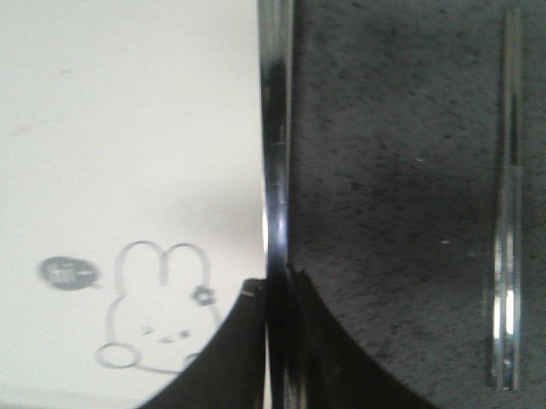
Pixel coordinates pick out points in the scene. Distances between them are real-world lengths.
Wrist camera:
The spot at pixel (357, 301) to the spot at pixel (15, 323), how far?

17.7 cm

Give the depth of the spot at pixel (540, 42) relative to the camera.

20.2 cm

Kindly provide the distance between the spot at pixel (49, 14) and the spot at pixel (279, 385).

20.2 cm

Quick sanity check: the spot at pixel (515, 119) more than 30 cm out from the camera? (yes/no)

No

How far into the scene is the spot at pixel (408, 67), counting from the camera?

20.5 cm

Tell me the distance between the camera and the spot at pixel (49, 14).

20.7 cm

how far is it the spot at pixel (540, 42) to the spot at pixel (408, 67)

6.3 cm

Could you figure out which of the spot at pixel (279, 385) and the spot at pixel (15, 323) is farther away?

The spot at pixel (15, 323)

